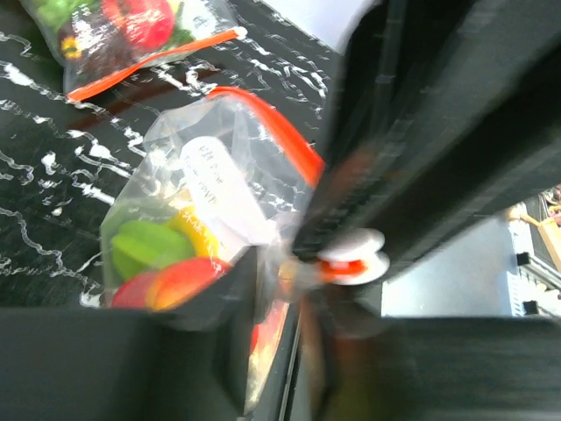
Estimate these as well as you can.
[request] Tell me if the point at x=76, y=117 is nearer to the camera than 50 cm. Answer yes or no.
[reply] yes
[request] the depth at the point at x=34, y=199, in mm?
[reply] 322 mm
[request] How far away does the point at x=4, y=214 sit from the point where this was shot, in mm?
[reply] 306 mm
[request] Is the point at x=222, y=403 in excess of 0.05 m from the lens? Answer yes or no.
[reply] yes
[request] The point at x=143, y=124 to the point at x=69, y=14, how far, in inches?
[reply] 4.9 in
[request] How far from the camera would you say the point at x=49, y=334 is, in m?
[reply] 0.033 m
